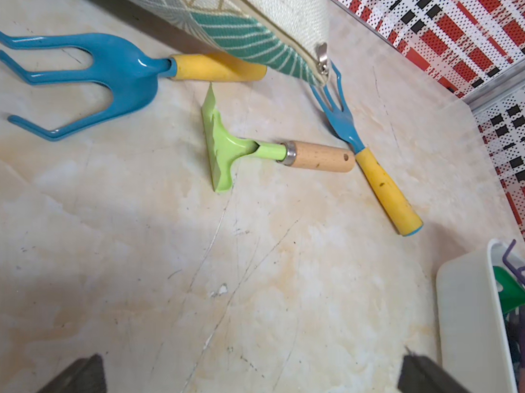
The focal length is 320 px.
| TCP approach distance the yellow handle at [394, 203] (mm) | 245 |
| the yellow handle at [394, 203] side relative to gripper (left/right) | right |
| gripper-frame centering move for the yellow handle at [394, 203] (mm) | right: 159; down: 79 |
